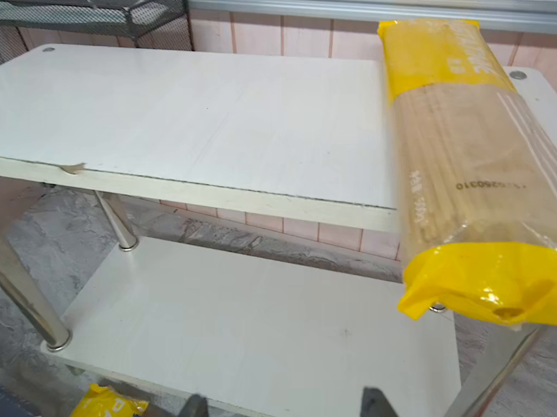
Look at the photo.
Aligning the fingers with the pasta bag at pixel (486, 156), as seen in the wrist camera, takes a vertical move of 3 centimetres up.
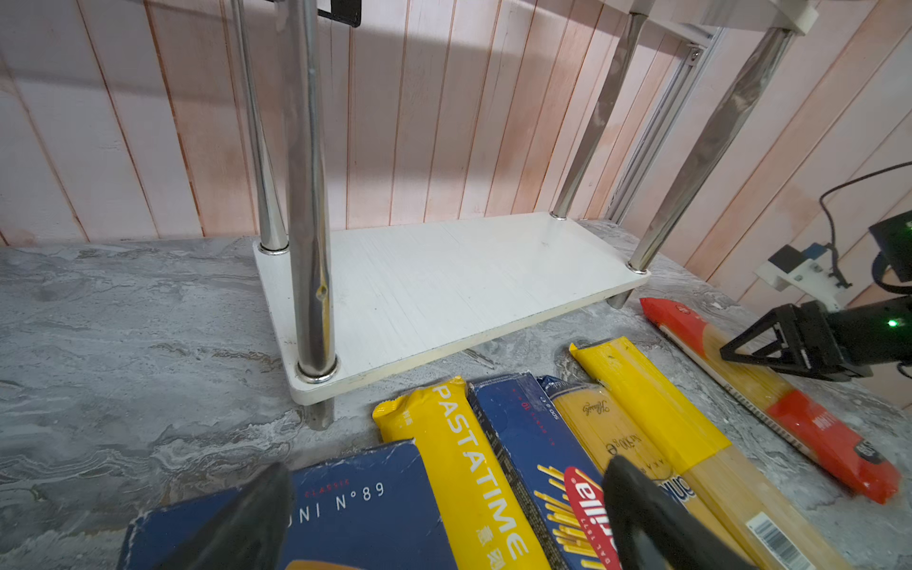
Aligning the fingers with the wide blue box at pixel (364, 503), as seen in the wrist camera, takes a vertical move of 9 centimetres down.
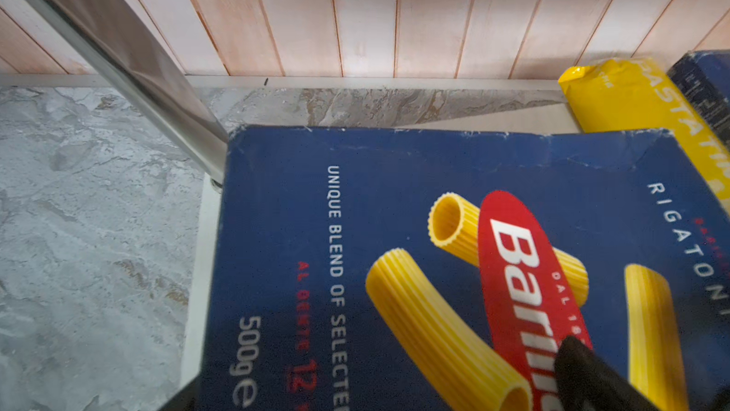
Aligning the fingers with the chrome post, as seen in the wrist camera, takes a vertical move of 8 centimetres up.
